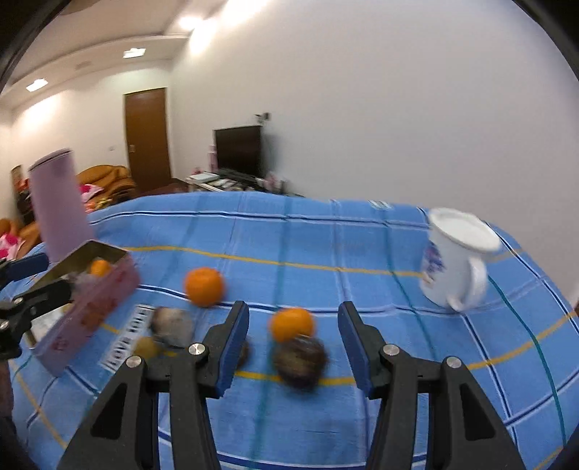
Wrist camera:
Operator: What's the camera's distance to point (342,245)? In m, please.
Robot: 0.308 meters
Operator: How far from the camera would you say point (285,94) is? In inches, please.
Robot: 53.7 inches
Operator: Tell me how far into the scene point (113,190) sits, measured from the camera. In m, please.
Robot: 2.423 meters
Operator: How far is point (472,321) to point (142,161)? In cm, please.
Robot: 465.0 centimeters
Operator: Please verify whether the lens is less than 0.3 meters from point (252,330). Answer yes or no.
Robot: Yes
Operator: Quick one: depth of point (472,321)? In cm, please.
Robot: 19.0 centimeters
